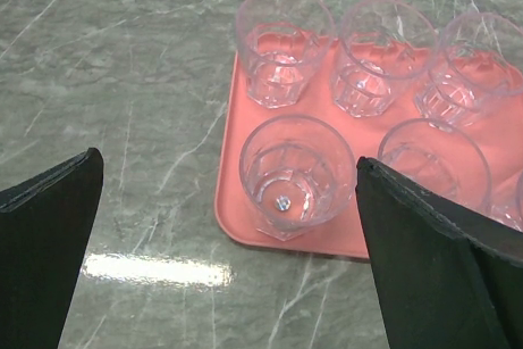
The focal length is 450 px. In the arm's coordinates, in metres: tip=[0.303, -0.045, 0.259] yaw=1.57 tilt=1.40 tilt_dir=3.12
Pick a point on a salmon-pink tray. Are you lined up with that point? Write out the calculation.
Salmon-pink tray: pixel (508, 136)
Going straight down, the gripper lands at: (216, 282)
Error right in the image ≈ 0.283 m
Error up in the image ≈ 0.138 m
Image right, in the arm's axes = (cos(yaw), sin(yaw)) = (cos(1.57), sin(1.57)) = (0.001, 1.000)
Image up, in the arm's axes = (-sin(yaw), cos(yaw)) = (-1.000, 0.001)
Move = error right * image right + error up * image up = 0.283 * (0.001, 1.000) + 0.138 * (-1.000, 0.001) = (-0.138, 0.283) m
Goal = tip + move = (0.303, -0.045) + (-0.138, 0.283) = (0.165, 0.238) m
Distance to move = sqrt((-0.138)^2 + 0.283^2) = 0.315 m
Lined up (within 0.02 m)? 0.315 >= 0.02, so no
